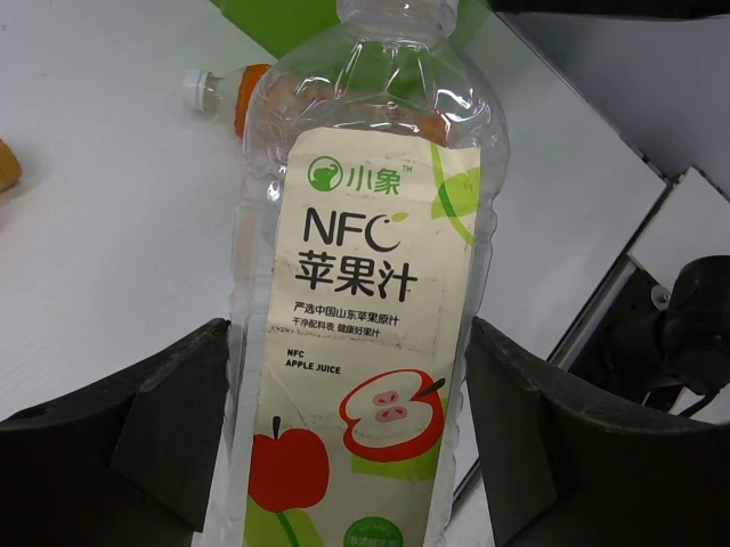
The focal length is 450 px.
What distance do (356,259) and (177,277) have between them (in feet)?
0.81

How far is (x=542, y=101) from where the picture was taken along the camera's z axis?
0.52 metres

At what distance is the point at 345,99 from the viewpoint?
125mm

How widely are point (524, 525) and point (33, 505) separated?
0.282 feet

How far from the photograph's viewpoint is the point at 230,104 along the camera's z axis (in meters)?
0.35

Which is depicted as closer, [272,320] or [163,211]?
[272,320]

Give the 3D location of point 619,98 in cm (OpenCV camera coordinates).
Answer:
(31.8, -23.0, 55.8)

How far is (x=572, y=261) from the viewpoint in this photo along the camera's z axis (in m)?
0.45

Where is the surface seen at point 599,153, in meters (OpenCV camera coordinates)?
(0.270, -0.149, 0.518)

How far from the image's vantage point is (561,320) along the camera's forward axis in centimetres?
41.9

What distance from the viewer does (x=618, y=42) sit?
52.1cm

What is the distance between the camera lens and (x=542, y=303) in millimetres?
419

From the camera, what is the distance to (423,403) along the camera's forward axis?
11.9 centimetres

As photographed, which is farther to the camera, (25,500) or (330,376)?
(330,376)

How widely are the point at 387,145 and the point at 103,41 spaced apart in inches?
14.73

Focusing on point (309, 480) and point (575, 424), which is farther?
point (309, 480)

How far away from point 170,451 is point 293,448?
1.40 inches
